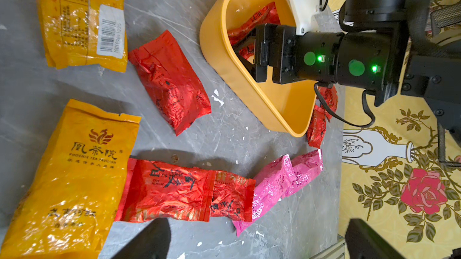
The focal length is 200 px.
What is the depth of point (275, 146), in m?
0.40
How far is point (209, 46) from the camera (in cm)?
25.3
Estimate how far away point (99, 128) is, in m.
0.16
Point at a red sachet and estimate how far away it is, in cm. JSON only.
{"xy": [171, 81], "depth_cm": 20.6}
